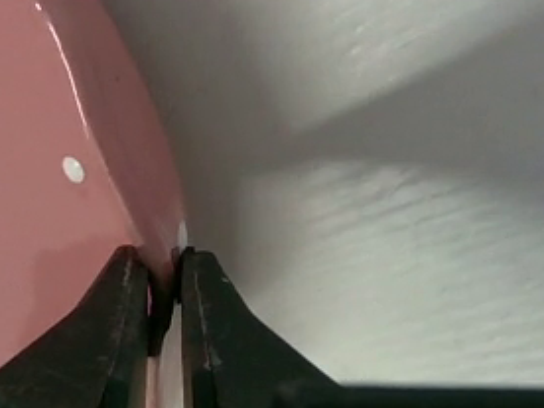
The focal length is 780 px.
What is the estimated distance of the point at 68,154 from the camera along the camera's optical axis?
152mm

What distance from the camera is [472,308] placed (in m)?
0.161

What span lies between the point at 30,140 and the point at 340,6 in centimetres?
6.8

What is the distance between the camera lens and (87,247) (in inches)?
6.42

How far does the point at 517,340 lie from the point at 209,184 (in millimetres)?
70

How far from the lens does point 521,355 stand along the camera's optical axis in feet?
0.532

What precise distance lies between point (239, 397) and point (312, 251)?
93mm

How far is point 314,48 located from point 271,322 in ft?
0.234

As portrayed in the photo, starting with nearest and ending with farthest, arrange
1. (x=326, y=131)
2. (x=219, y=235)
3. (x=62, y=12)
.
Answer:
(x=62, y=12) < (x=326, y=131) < (x=219, y=235)

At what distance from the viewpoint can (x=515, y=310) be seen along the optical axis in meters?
0.157

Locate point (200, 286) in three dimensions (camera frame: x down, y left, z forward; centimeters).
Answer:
(1.3, 1.1, 11.9)

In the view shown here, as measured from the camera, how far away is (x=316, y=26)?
0.468ft

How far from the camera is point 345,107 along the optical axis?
0.149 metres

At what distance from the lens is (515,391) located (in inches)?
1.45

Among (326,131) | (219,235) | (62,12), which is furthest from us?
(219,235)

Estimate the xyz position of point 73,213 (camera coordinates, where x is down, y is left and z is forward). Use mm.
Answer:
(2, 42, 161)

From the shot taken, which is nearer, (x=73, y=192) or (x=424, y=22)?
(x=424, y=22)

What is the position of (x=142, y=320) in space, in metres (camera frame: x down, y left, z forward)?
(0.018, 0.020, 0.119)

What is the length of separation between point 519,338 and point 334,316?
3.9 cm

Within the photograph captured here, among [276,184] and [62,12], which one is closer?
[62,12]

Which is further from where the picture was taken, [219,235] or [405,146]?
[219,235]

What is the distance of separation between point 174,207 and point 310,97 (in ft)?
0.111

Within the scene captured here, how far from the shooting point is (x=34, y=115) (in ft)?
0.500
